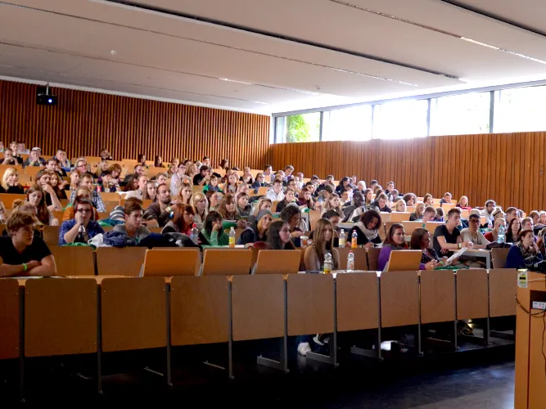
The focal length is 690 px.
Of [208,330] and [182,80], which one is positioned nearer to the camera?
[208,330]

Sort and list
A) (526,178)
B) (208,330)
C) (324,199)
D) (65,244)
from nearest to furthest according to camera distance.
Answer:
(208,330) → (65,244) → (324,199) → (526,178)

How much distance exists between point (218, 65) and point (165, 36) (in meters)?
2.32

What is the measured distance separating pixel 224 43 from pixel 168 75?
11.6 feet

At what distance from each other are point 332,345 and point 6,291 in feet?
8.48

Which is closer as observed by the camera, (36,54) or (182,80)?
(36,54)

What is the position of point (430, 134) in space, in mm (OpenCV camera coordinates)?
(3784, -1678, 16613)

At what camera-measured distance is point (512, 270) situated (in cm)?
686

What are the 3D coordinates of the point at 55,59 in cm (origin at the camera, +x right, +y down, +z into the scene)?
(-418, -279, 1312)

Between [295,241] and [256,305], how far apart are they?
2625 mm

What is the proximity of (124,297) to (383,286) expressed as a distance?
2321 mm

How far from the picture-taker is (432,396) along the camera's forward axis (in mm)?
5018

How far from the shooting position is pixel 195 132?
1864cm

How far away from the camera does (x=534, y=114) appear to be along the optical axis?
14741 mm

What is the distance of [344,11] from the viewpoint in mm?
9362

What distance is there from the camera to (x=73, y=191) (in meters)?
8.37

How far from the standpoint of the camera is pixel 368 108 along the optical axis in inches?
700

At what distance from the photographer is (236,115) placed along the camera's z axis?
1956cm

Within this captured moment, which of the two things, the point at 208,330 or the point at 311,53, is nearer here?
the point at 208,330

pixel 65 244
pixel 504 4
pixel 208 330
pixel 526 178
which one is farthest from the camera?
pixel 526 178

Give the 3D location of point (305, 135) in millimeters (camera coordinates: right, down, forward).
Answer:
(928, -1966, 19607)

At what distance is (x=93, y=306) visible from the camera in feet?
13.9

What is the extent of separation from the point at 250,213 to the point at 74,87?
9.76 metres
